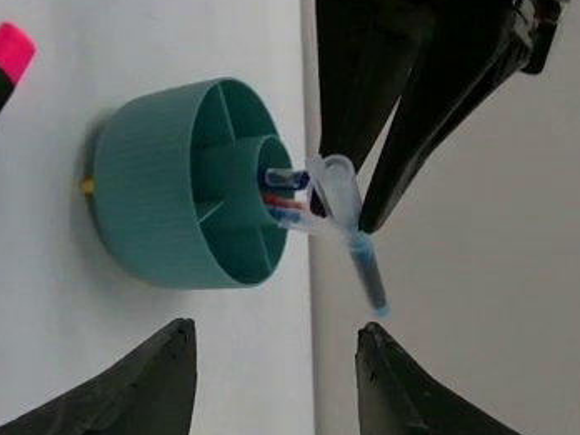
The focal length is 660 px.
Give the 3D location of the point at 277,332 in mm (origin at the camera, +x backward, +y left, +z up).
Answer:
(-704, 13, -125)

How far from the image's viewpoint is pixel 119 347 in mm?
469

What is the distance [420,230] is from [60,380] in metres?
0.459

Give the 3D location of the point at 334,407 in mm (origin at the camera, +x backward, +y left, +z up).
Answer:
(-776, -53, -229)

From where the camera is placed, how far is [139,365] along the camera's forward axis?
0.367ft

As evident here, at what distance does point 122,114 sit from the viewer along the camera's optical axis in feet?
1.485

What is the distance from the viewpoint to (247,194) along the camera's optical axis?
0.438m

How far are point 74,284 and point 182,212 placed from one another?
0.310ft

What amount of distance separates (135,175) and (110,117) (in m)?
0.087

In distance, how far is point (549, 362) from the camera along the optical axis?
0.674 metres

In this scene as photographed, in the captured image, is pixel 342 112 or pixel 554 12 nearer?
pixel 342 112

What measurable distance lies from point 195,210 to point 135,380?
12.07 inches

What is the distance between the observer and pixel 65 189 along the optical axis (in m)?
0.438

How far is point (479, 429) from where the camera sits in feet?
0.276

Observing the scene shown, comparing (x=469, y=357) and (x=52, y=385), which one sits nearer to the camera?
(x=52, y=385)

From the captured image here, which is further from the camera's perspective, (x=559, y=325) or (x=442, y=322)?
(x=442, y=322)

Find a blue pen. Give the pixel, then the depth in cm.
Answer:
(355, 252), 24.1 cm

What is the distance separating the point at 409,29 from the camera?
0.235 m
